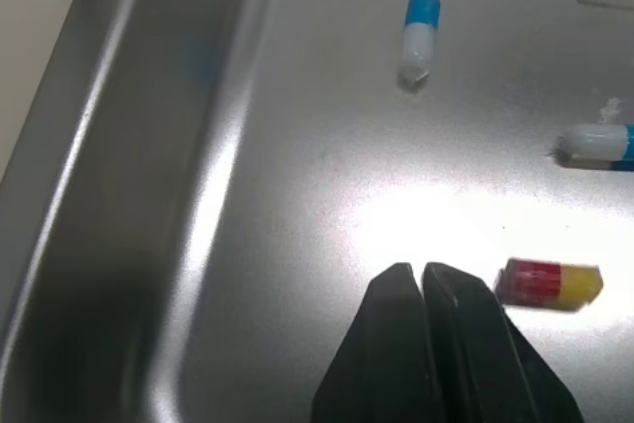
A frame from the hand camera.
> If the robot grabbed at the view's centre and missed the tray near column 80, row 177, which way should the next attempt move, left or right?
left
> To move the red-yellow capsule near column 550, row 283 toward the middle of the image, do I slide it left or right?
left
